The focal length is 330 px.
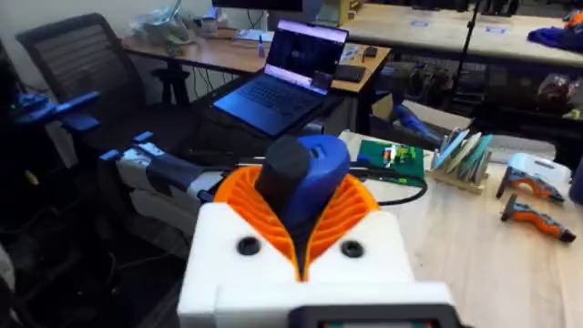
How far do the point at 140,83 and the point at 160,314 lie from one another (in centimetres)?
137.3

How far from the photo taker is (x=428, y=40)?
80.54 inches

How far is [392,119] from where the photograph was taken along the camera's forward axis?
125.8 cm

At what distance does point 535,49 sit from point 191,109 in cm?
200.8

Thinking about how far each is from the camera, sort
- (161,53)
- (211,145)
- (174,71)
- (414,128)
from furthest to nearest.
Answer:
(211,145) > (174,71) > (161,53) > (414,128)

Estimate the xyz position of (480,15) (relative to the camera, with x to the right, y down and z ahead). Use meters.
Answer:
(1.368, -1.060, 2.462)

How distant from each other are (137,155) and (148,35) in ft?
6.07

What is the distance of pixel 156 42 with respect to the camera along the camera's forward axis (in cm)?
208.0

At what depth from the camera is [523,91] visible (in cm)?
228.2

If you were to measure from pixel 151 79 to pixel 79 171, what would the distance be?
0.78 m

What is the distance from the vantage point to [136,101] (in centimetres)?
208.0

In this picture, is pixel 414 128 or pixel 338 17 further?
pixel 338 17

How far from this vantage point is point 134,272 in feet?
5.75

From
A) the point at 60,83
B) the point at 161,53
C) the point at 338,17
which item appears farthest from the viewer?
the point at 338,17

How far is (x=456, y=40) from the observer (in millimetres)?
2030

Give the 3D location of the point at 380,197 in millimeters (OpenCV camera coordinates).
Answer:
(184, 83, 725)

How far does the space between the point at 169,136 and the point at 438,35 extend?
5.760ft

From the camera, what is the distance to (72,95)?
1767 mm

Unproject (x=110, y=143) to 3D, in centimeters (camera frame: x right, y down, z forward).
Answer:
(-96.8, -8.1, 174.5)

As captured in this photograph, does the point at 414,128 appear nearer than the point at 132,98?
Yes

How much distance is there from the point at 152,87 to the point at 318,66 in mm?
1723

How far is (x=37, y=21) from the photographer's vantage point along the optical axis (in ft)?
6.06
